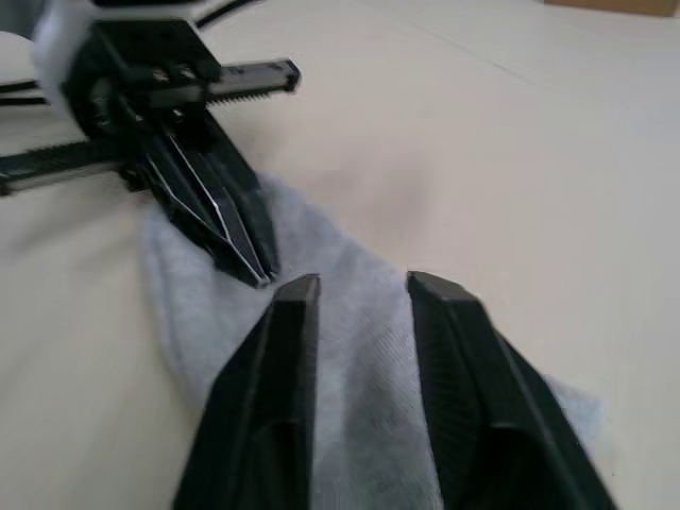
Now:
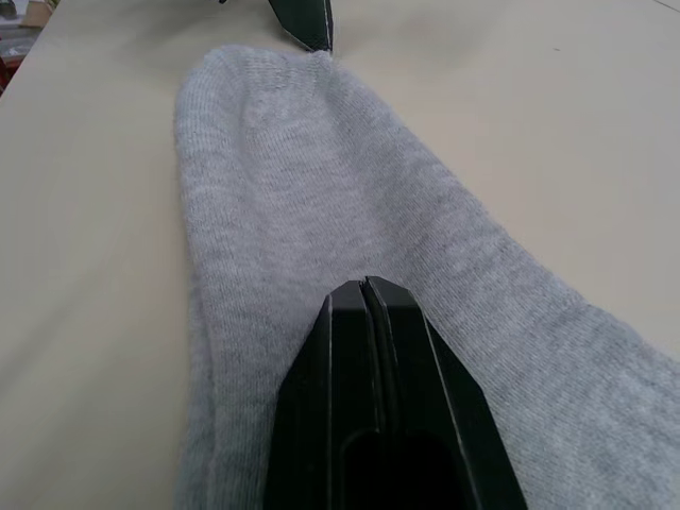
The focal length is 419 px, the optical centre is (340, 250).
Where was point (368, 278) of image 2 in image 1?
moved
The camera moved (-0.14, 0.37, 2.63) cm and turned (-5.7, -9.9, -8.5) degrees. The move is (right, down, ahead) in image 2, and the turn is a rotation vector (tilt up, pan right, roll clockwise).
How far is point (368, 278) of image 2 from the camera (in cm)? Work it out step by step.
In image 1: it moved, so can't triangulate
Estimated depth: about 8.2 cm
